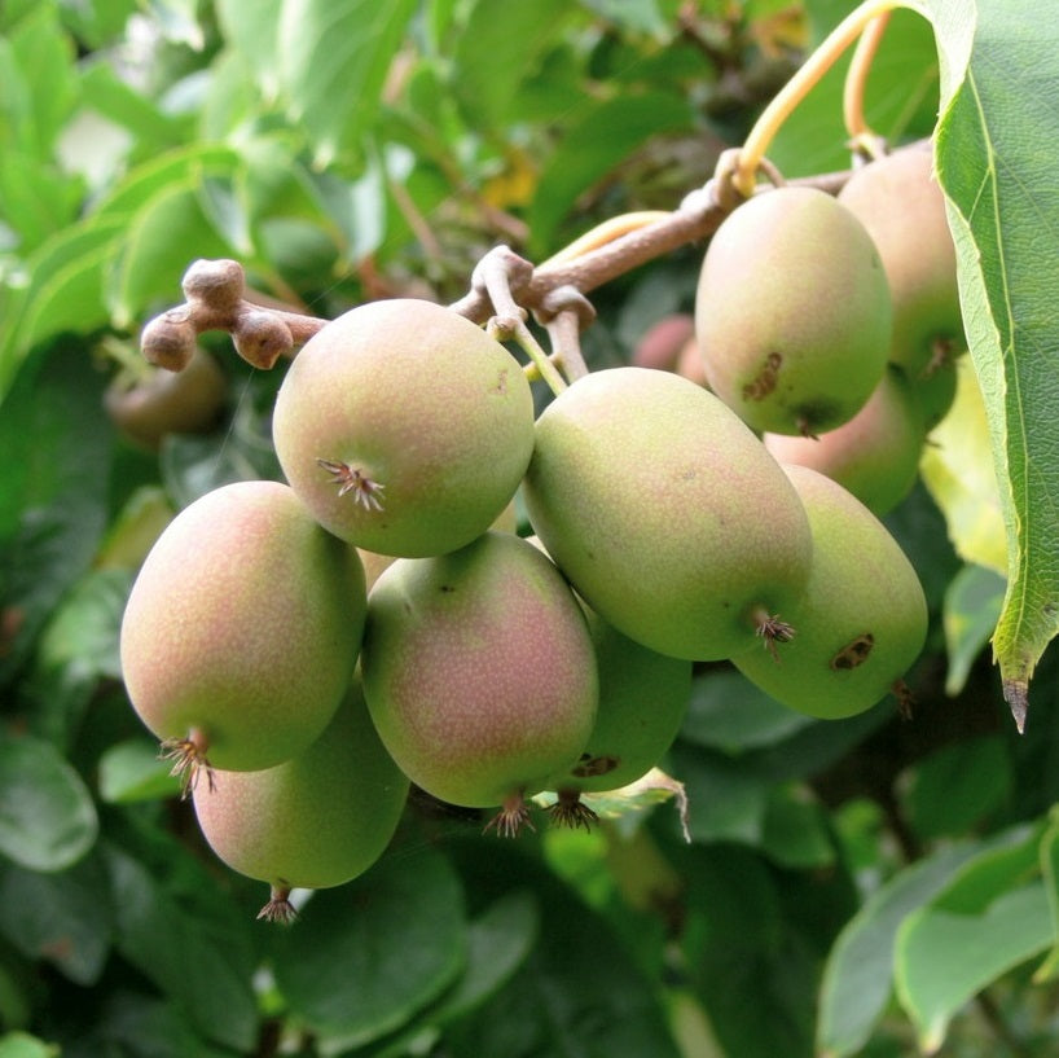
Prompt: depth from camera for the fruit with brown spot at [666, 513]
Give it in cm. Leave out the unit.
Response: 20.6

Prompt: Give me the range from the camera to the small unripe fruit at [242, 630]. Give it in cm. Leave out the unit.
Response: 20.1

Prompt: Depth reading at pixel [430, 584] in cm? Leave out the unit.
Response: 20.9

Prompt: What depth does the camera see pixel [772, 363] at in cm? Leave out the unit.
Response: 23.7

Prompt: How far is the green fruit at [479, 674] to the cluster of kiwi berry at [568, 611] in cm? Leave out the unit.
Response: 1.2

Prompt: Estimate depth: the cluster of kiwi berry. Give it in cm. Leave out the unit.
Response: 20.9

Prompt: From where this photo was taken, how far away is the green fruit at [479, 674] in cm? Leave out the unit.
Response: 20.2

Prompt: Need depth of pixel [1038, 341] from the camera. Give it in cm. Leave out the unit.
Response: 20.1

